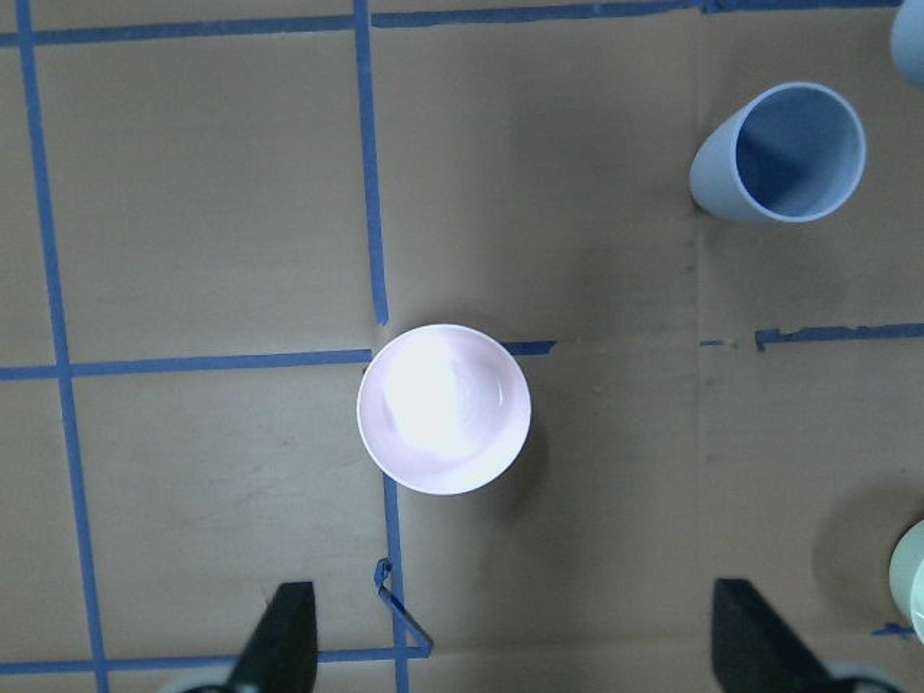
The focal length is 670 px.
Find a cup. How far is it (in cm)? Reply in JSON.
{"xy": [784, 159], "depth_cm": 44.8}
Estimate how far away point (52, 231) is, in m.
0.489
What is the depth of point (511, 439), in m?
0.469
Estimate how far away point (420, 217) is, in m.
0.487
